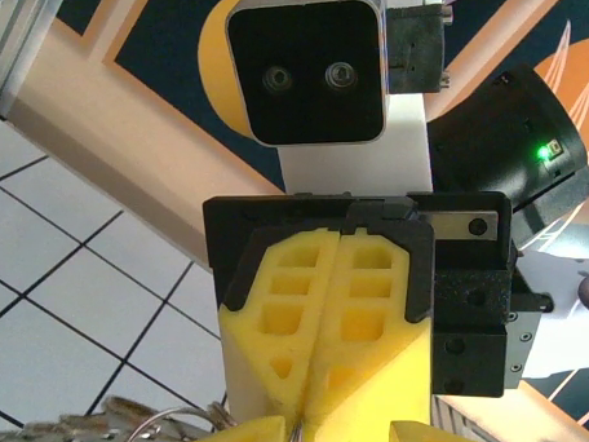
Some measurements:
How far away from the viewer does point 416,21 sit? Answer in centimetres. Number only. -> 14.2
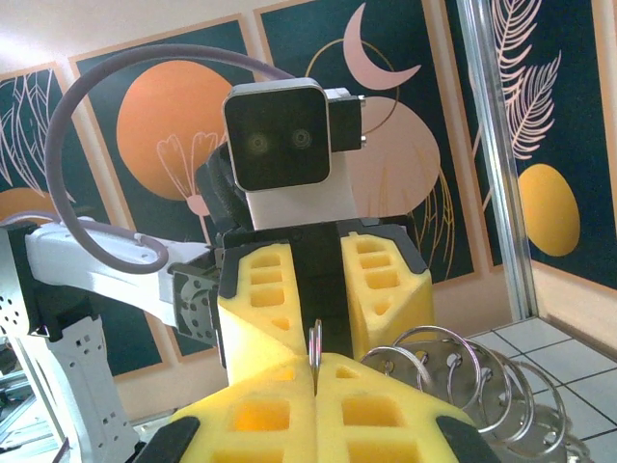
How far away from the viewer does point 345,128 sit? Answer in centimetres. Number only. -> 16.5
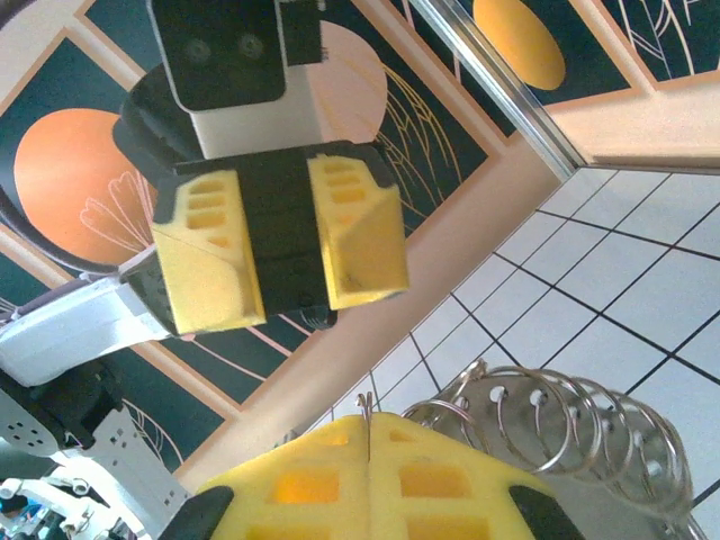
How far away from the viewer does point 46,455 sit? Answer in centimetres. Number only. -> 39.6
